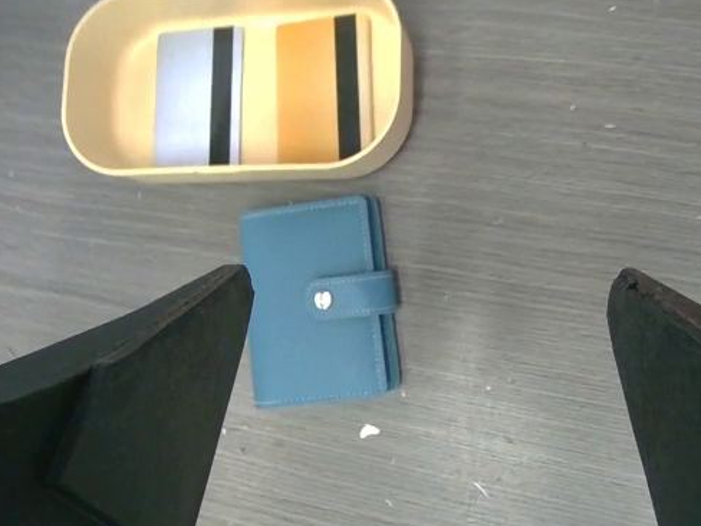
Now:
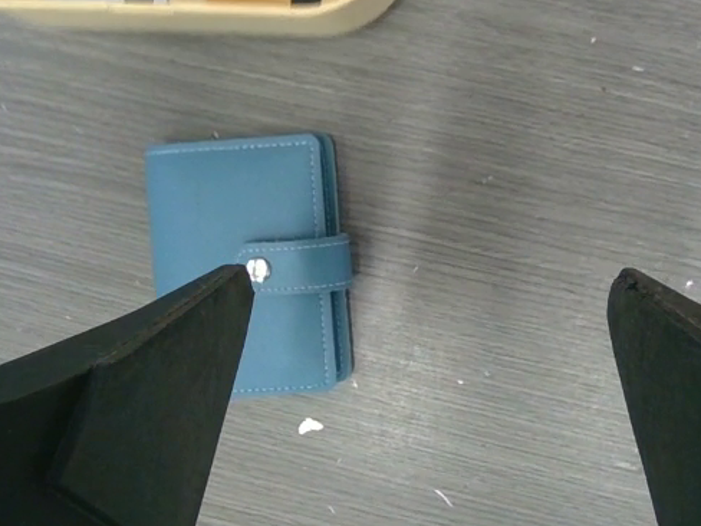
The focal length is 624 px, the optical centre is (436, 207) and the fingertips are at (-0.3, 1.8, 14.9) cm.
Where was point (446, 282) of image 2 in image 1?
[471, 305]
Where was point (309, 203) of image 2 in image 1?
[360, 247]
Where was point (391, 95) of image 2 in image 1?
[420, 163]
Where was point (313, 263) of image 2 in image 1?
[365, 292]
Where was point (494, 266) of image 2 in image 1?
[509, 290]
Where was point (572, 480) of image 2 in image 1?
[589, 470]
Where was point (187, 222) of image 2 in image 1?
[270, 267]
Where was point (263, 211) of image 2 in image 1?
[326, 255]
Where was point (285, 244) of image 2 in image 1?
[343, 278]
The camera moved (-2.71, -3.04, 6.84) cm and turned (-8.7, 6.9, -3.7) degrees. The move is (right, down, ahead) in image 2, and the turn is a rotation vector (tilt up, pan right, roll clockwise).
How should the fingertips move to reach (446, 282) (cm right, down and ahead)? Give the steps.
In image 1: (471, 305)
Lens distortion: small
Corrected for the turn = (471, 305) rotated by (8.7, -6.9, 3.7) degrees = (392, 209)
Shift in y = 209 − 282 = -73 px
Pixels from centre = 209 − 207 = 2 px
Depth = (focal length × move down − pixels from centre × move ahead) / shift = (624 × (-3.04) − 2 × 6.84) / (-73) = (-1896.96 − 13.68) / (-73) = -1910.64 / (-73) = 26.2 cm
Right of the camera = (x − centre x) × depth / focal length = (446 − 436) × 26.2 / 624 = 0.4 cm
Down from the camera = (y − centre y) × depth / focal length = (282 − 207) × 26.2 / 624 = 3.1 cm
Offset = (right, down, depth) − fingertips = (0.4, 3.1, 26.2) − (-0.3, 1.8, 14.9) = (0.7, 1.3, 11.3) cm
Would the fingertips close on that exact spot? no
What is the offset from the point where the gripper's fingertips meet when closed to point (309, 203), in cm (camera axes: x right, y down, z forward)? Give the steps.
In image 1: (360, 247)
Lens distortion: small
Corrected for the turn = (360, 247) rotated by (8.7, -6.9, 3.7) degrees = (282, 144)
Shift in y = 144 − 203 = -59 px
Pixels from centre = 144 − 207 = -63 px
Depth = (focal length × move down − pixels from centre × move ahead) / shift = (624 × (-3.04) − (-63) × 6.84) / (-59) = (-1896.96 − (-430.92)) / (-59) = -1466.04 / (-59) = 24.8 cm
Right of the camera = (x − centre x) × depth / focal length = (309 − 436) × 24.8 / 624 = -5.0 cm
Down from the camera = (y − centre y) × depth / focal length = (203 − 207) × 24.8 / 624 = -0.2 cm
Offset = (right, down, depth) − fingertips = (-5.0, -0.2, 24.8) − (-0.3, 1.8, 14.9) = (-4.7, -2.0, 9.9) cm
Would the fingertips close on that exact spot? no
